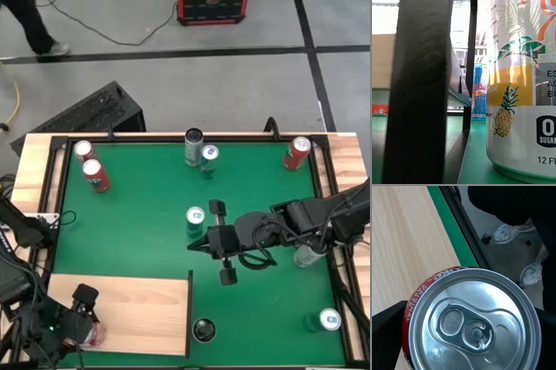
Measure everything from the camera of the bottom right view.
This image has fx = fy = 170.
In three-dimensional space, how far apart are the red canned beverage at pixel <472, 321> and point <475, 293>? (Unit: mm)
Best guess: 13 millimeters.
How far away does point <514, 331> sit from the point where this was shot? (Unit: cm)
Point <514, 331> sits about 8 centimeters away.
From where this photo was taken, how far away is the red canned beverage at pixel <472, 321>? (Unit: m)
It's about 0.08 meters away.
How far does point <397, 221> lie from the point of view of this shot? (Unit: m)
It's 0.18 meters away.
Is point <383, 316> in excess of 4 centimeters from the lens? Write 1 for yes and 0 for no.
1
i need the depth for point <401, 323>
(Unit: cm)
9 centimeters or so.
